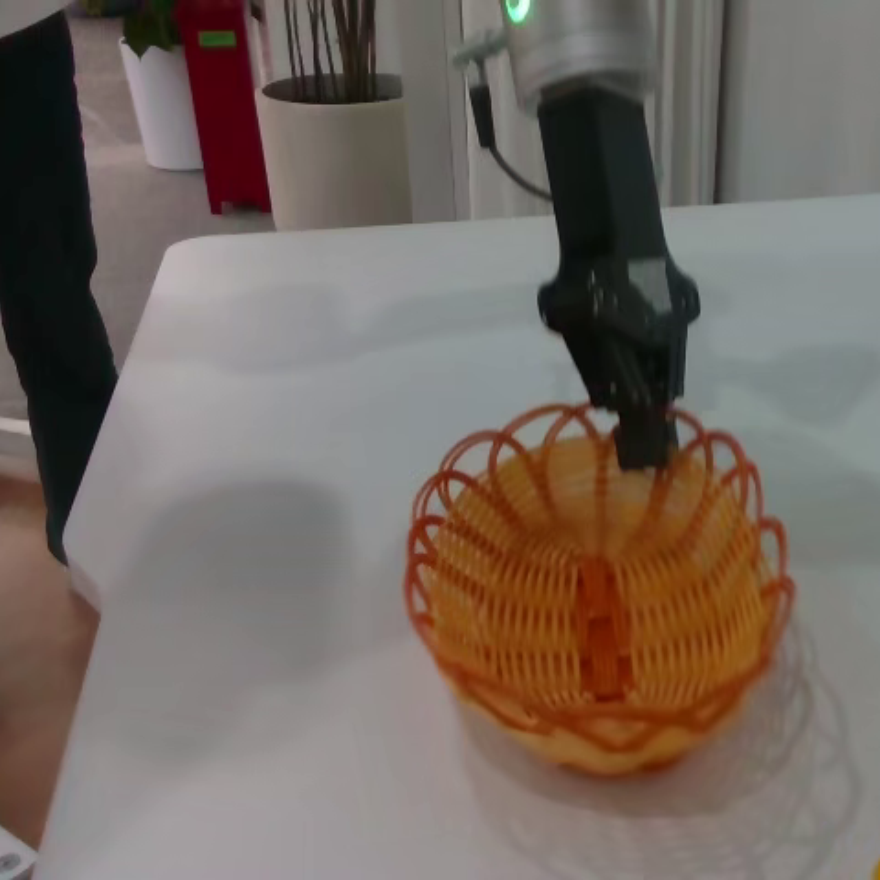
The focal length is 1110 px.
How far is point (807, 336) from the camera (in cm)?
61.4
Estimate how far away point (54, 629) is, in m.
1.576
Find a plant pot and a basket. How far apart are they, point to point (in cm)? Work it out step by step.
Plant pot: pixel (158, 77), depth ≈ 277.0 cm
Basket: pixel (598, 605), depth ≈ 37.9 cm
Gap in the image plane ≈ 144.5 cm
Depth gap = 277.0 - 37.9 = 239.1 cm
Straight-line distance = sqrt(gap in the image plane^2 + depth gap^2) = sqrt(144.5^2 + 239.1^2) = 279.4 cm
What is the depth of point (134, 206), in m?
2.762
